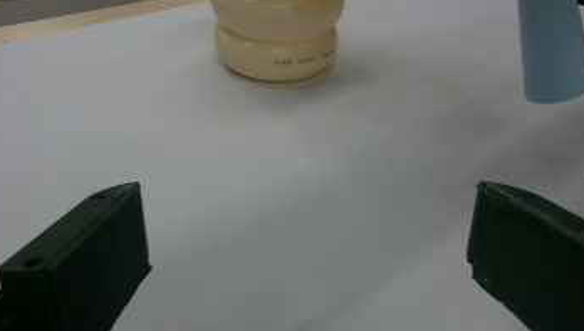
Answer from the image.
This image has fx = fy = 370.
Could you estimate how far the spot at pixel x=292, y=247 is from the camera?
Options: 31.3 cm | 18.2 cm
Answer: 18.2 cm
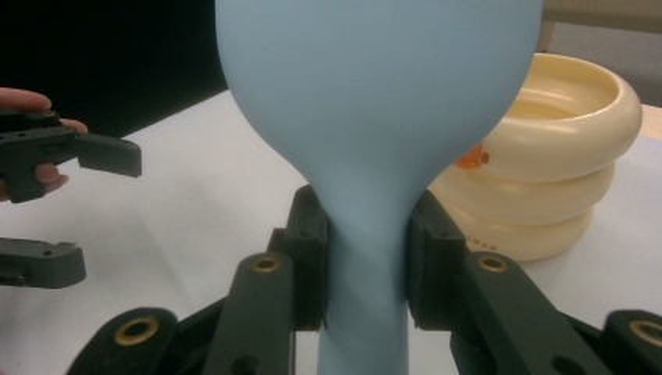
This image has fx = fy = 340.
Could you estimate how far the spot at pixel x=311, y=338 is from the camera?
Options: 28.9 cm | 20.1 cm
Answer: 20.1 cm
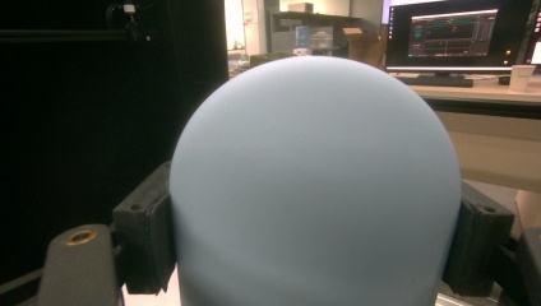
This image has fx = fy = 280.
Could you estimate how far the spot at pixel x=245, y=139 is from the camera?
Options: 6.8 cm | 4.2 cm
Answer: 6.8 cm
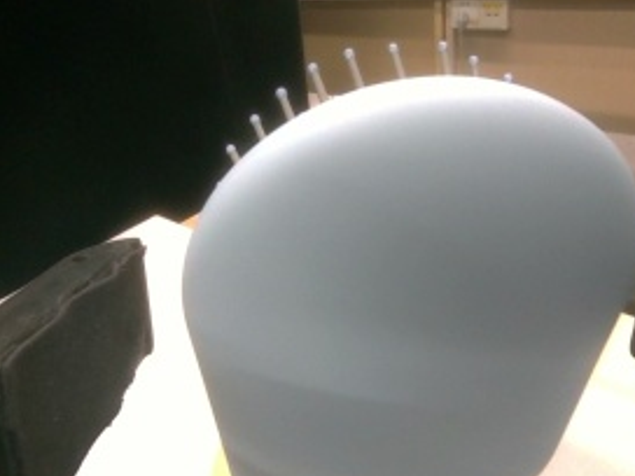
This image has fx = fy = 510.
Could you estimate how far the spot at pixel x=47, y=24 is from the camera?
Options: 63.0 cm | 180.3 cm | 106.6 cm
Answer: 106.6 cm
